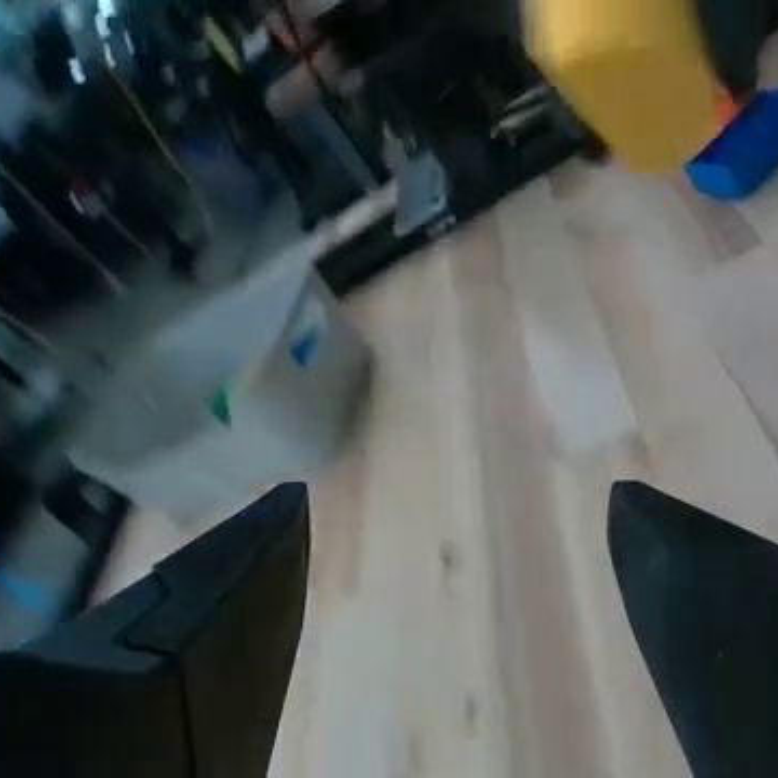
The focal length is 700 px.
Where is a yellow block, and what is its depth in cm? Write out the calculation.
Position in the image: (614, 50)
Endpoints: (554, 85), (720, 85)
Size in the image = 720 - 554 = 166 px
Real size ≈ 2.8 cm
Depth = focal length * real size / size in the image = 700 * 2.8 / 166 = 11.8 cm
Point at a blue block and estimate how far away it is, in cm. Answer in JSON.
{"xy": [772, 126], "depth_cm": 36.5}
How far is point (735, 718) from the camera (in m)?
0.074
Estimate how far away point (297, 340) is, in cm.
43.4
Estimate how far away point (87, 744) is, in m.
0.045
